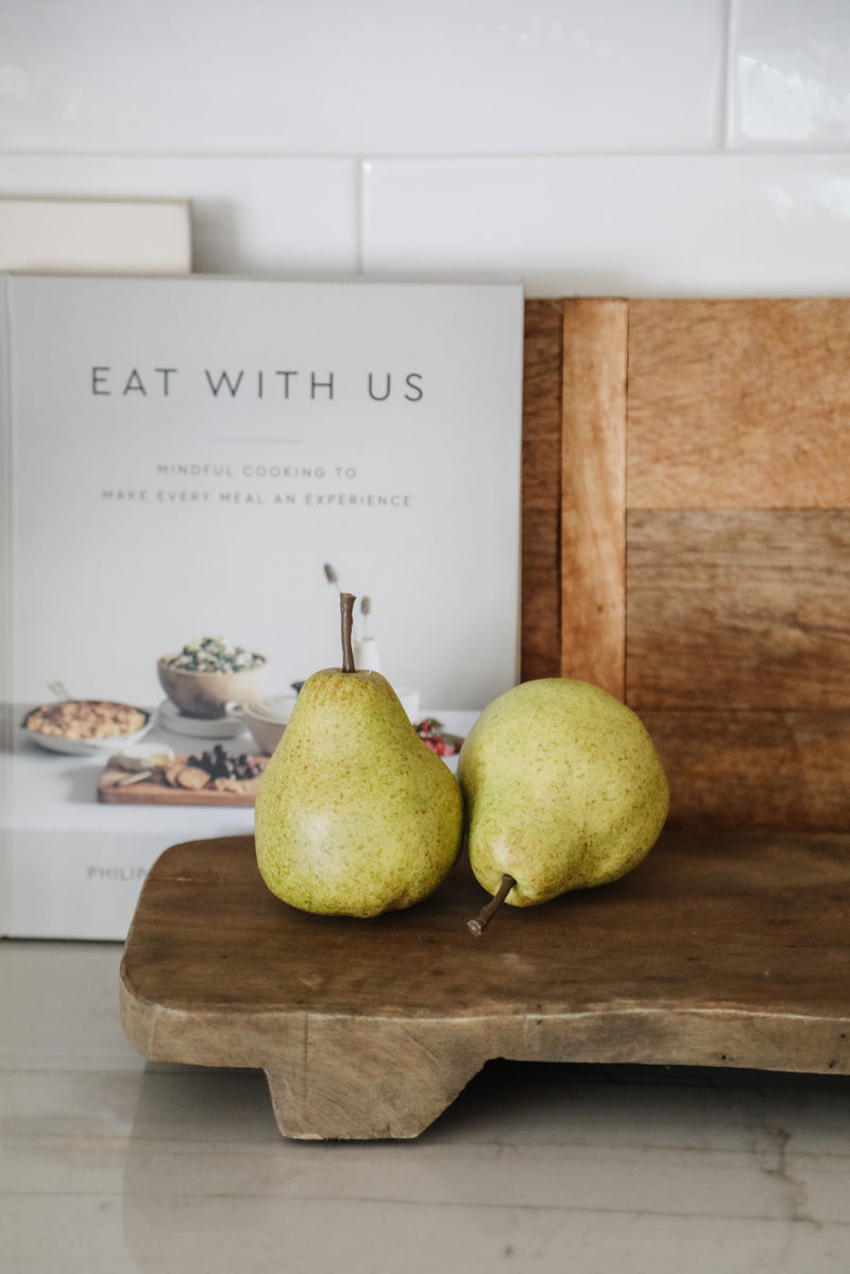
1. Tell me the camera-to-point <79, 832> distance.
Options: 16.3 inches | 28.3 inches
28.3 inches
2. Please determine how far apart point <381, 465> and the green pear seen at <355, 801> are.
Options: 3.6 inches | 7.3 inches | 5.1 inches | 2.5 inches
7.3 inches
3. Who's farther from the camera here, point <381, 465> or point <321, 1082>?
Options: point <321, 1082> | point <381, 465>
point <381, 465>
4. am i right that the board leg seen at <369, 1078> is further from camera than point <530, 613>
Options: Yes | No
No
